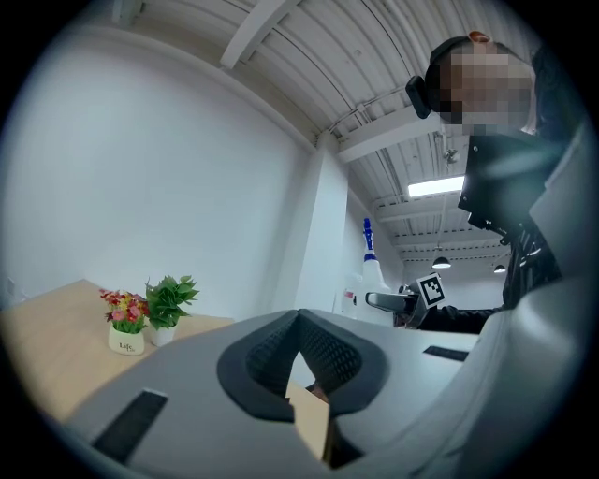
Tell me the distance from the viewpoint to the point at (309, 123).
Somewhere near 6 ft.
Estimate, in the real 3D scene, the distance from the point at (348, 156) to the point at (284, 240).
About 5 ft apart.
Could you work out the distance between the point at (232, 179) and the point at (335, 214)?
About 4 ft, straight-line.
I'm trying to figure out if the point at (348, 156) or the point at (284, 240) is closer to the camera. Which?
The closer one is the point at (284, 240).
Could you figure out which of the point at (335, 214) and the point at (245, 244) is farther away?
My answer is the point at (335, 214).
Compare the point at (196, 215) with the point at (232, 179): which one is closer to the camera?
Looks like the point at (196, 215).
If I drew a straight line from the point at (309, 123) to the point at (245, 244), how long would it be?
Best guess: 7 ft.
